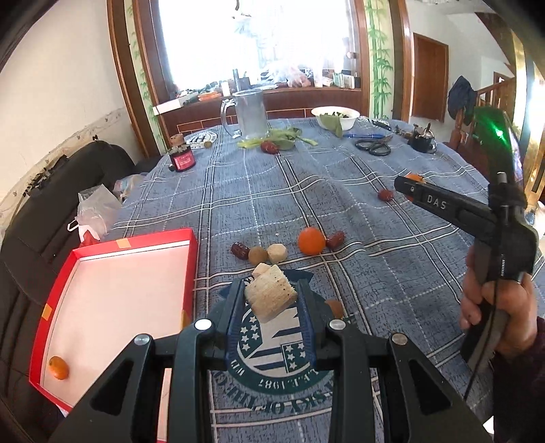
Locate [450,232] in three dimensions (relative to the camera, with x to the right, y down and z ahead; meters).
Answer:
(0.275, 0.003, 0.233)

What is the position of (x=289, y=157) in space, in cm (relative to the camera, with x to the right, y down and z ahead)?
(4.1, -15.9, 43.9)

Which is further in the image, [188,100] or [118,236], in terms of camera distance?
[188,100]

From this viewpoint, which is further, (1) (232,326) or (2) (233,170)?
(2) (233,170)

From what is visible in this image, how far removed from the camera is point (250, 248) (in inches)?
10.41

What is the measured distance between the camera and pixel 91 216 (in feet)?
1.82

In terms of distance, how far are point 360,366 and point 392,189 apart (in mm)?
336

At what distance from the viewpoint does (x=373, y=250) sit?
0.773 ft

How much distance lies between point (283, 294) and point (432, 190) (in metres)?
0.13

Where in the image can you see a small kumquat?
[59,367]

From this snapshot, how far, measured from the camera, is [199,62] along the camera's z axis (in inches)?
37.65

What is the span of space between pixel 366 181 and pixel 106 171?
1.29 m

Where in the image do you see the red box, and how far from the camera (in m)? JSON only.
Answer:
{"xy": [191, 269], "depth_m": 0.232}

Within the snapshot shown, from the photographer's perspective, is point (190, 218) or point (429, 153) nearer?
point (190, 218)

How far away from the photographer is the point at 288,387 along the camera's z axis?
0.14 metres

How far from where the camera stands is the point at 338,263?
0.23 meters

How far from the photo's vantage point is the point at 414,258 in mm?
216

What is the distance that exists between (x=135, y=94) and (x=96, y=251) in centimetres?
137.9

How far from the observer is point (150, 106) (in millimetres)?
1101
